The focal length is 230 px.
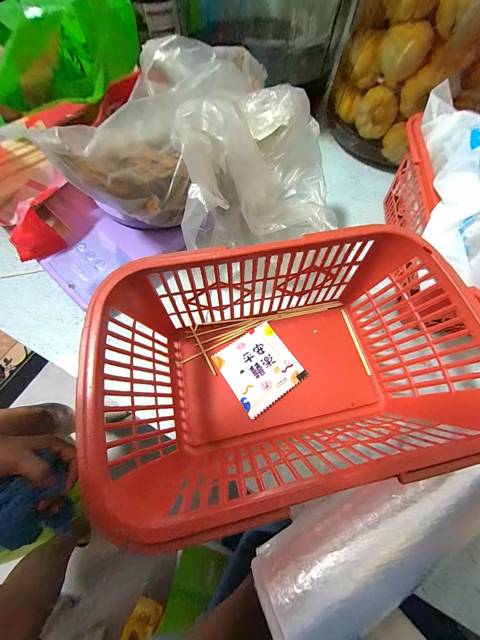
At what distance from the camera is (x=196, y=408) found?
18.2 cm

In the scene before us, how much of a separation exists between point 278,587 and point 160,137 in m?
0.290

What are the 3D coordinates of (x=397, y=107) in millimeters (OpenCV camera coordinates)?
(180, -244, 260)

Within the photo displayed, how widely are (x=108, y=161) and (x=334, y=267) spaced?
17.6 centimetres

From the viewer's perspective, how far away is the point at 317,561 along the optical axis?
12.3cm

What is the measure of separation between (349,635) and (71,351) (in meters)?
0.257

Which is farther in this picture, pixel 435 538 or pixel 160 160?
pixel 160 160

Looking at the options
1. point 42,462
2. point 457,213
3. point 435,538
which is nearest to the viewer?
point 435,538

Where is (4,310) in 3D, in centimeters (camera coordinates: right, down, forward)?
(-22.0, -0.9, 21.2)

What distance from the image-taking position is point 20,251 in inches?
8.15

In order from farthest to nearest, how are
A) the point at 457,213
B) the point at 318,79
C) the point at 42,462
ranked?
1. the point at 318,79
2. the point at 42,462
3. the point at 457,213

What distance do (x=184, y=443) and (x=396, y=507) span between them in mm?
142

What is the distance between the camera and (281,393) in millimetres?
185

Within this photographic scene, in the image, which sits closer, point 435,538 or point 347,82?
point 435,538

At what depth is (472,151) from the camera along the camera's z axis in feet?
0.491

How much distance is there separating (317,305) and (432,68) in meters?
0.266

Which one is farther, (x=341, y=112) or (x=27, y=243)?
(x=341, y=112)

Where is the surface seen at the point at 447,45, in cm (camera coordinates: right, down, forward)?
(19.4, -25.6, 21.2)

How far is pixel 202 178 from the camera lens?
160 millimetres

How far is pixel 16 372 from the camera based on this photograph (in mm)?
934

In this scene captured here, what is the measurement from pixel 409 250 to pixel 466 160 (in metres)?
0.070

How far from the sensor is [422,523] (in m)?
0.129

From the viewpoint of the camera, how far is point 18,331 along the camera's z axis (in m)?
0.206
